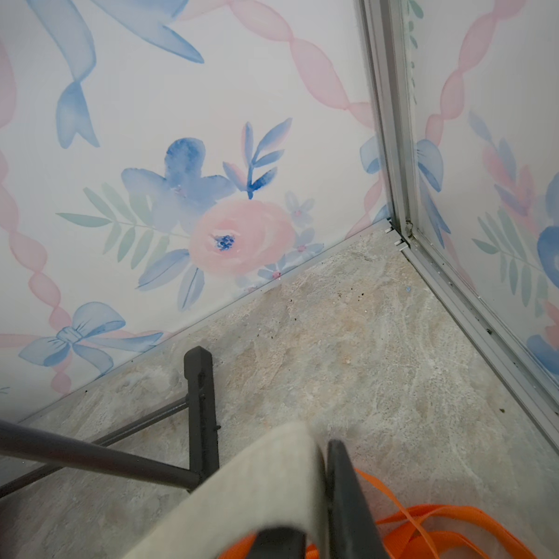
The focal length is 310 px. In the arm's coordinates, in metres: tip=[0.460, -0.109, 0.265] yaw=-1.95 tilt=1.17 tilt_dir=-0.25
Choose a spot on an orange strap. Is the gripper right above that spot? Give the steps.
Orange strap: pixel (409, 542)
Where the gripper would land: (404, 519)
Error right in the picture ≈ 0.003 m
Error up in the picture ≈ -0.014 m
Picture right, in the arm's axes = (cos(yaw), sin(yaw)) = (cos(-1.95), sin(-1.95)) = (-0.370, -0.929)
Picture up, in the arm's axes = (-sin(yaw), cos(yaw)) = (0.929, -0.370)
Move = error right × picture right + error up × picture up = 0.003 × (-0.370, -0.929) + (-0.014) × (0.929, -0.370) = (-0.014, 0.002) m
Target = tip + move = (0.460, -0.109) + (-0.014, 0.002) = (0.446, -0.107) m
Distance to move = √((-0.014)² + 0.002²) = 0.014 m
Lined up (within 0.02 m)? 0.014 < 0.02, so yes
